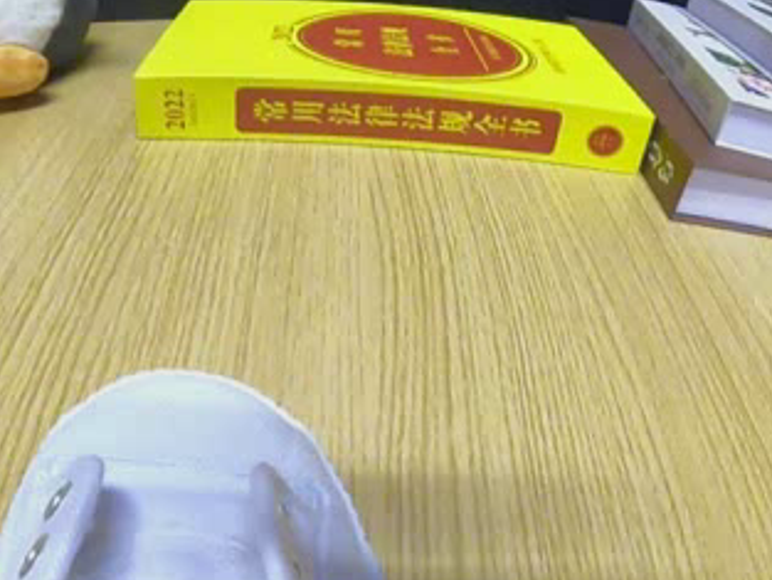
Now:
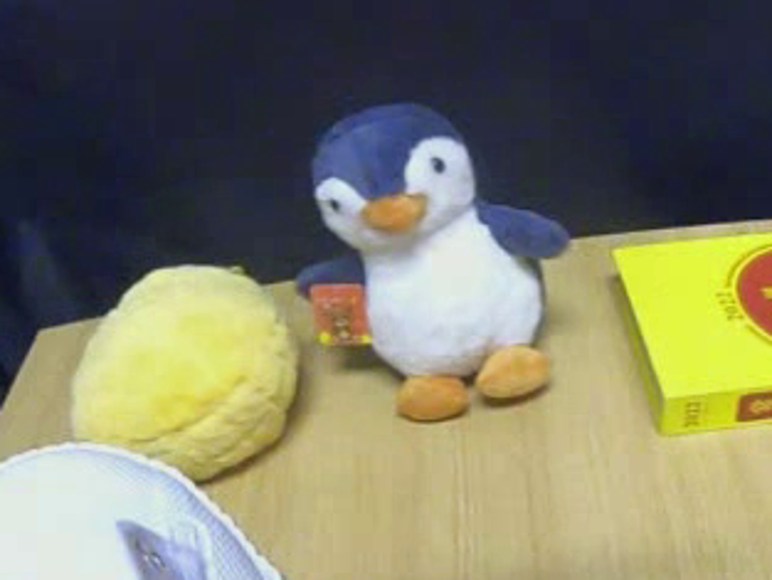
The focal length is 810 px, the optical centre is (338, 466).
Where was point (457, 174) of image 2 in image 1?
out of view
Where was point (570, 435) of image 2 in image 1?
[32, 141]
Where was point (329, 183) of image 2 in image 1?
out of view
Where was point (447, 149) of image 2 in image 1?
out of view
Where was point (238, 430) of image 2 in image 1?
out of view
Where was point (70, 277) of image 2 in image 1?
out of view
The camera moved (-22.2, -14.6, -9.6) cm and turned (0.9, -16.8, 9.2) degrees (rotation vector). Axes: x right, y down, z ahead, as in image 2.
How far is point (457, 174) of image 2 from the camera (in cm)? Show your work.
Match in image 1: out of view, so can't triangulate
Estimated depth ≈ 45.0 cm
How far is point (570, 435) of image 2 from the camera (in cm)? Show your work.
Match in image 1: (32, 141)
Lens distortion: too large to triangulate
Estimated depth ≈ 50.2 cm
